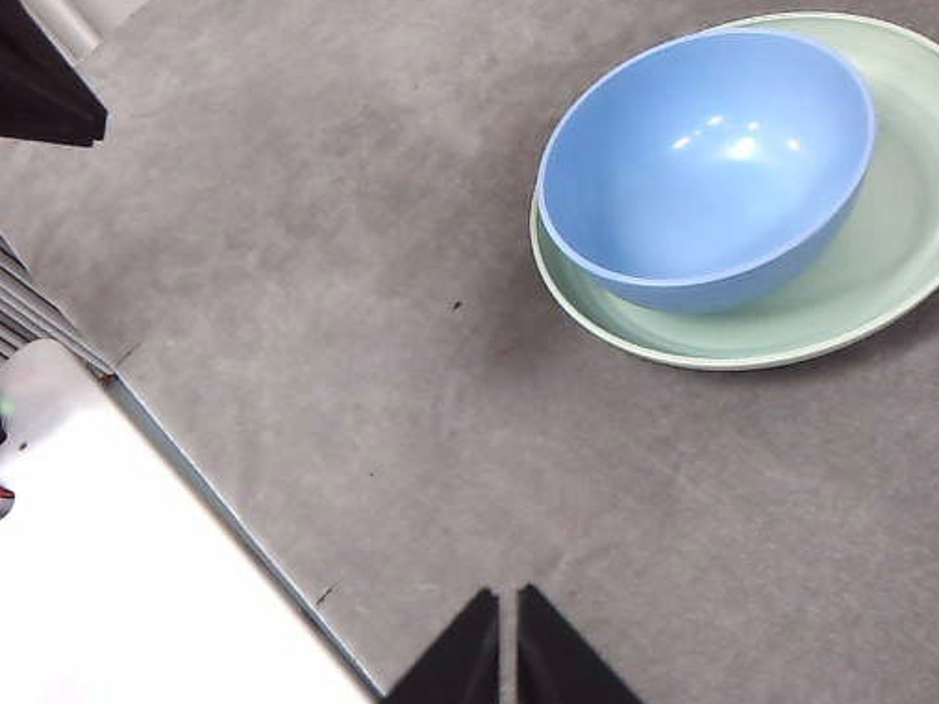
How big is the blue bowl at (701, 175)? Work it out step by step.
Real span ~ 13.5 cm
Opposite edges: (608, 288), (807, 39)
Span in the image = sqrt((807 - 608)**2 + (288 - 39)**2) = 319 px
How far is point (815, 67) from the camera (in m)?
0.348
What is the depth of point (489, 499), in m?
0.365
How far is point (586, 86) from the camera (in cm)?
47.0
